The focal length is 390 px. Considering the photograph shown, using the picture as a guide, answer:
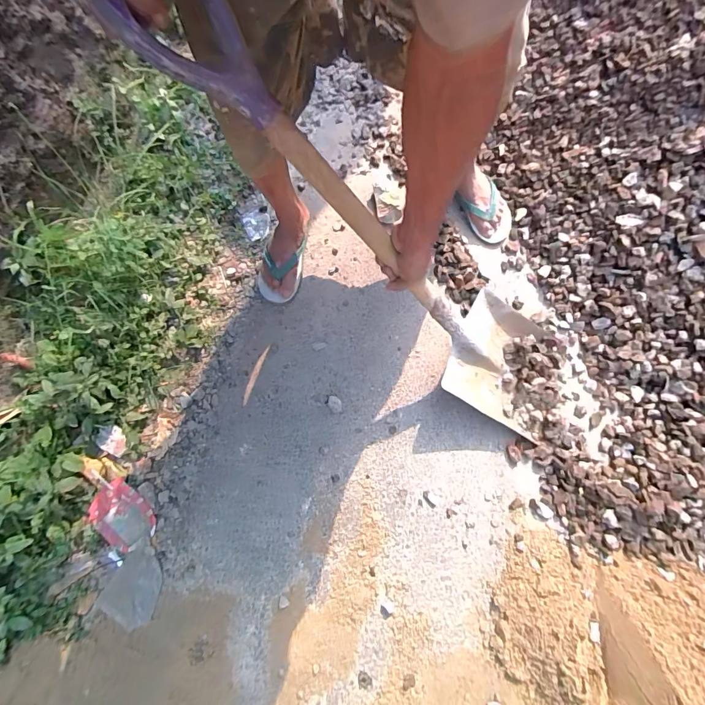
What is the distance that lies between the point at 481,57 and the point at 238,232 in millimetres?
811

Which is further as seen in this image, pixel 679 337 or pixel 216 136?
pixel 216 136

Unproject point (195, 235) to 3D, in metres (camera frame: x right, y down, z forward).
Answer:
(-0.396, -0.294, 0.979)

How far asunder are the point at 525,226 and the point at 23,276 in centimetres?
113.4

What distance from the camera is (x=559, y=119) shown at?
93.7cm

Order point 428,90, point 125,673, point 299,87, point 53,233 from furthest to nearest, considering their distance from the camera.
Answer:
point 53,233 → point 125,673 → point 299,87 → point 428,90

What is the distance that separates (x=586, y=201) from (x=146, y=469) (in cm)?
115.9

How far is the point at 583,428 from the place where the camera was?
0.851 metres

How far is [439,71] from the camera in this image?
0.314 m

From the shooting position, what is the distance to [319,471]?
31.99 inches

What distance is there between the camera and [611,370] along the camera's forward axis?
34.55 inches

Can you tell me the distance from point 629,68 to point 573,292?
1.608 ft

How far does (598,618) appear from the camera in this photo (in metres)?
0.748

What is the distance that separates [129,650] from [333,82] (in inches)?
56.66

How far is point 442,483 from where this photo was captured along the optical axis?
813mm

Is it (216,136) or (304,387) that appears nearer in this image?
(304,387)

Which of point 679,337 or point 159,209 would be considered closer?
point 679,337

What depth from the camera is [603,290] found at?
0.893 metres

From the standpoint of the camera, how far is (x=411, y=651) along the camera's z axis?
72.6cm

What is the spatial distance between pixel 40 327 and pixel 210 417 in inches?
15.82

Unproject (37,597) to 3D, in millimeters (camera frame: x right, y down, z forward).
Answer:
(-593, 461, 732)

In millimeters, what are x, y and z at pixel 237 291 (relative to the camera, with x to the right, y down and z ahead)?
(-286, -152, 968)

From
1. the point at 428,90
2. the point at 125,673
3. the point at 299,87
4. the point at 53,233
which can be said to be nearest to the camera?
the point at 428,90
